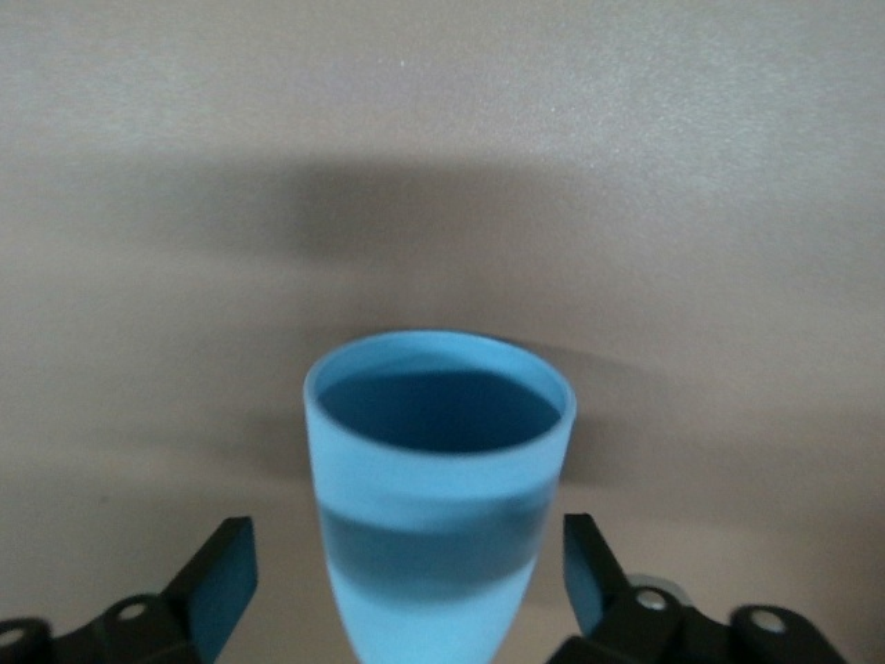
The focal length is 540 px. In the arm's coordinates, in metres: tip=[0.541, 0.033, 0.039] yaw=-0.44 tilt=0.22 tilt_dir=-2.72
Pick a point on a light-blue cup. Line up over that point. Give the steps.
Light-blue cup: at (437, 429)
Where the gripper would land: (410, 529)
Error right in the picture ≈ 0.003 m
Error up in the picture ≈ 0.015 m
Picture right, in the arm's axes = (cos(yaw), sin(yaw)) = (cos(-0.44), sin(-0.44)) = (0.905, -0.426)
Picture up, in the arm's axes = (-sin(yaw), cos(yaw)) = (0.426, 0.905)
Move = error right × picture right + error up × picture up = 0.003 × (0.905, -0.426) + 0.015 × (0.426, 0.905) = (0.009, 0.012) m
Target = tip + move = (0.541, 0.033) + (0.009, 0.012) = (0.550, 0.045) m
Length of the move = √(0.009² + 0.012²) = 0.015 m
Lined up before the move (within 0.02 m)? 0.015 < 0.02, so yes
